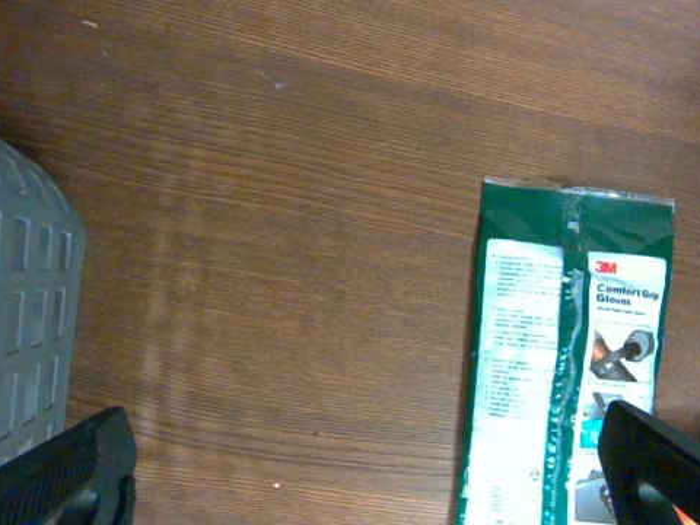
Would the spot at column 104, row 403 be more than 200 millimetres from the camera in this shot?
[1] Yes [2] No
[1] Yes

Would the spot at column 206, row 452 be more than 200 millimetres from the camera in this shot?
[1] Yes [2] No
[1] Yes

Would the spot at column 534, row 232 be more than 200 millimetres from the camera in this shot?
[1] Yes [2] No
[1] Yes

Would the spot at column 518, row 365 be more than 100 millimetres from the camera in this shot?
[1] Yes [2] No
[1] Yes

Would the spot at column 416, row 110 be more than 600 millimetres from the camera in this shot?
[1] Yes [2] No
[2] No

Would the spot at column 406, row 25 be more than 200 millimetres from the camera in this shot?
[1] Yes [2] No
[1] Yes

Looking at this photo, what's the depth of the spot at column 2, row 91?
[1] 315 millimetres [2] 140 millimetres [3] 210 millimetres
[1] 315 millimetres

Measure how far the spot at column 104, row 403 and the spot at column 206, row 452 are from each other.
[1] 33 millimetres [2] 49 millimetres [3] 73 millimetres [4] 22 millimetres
[3] 73 millimetres

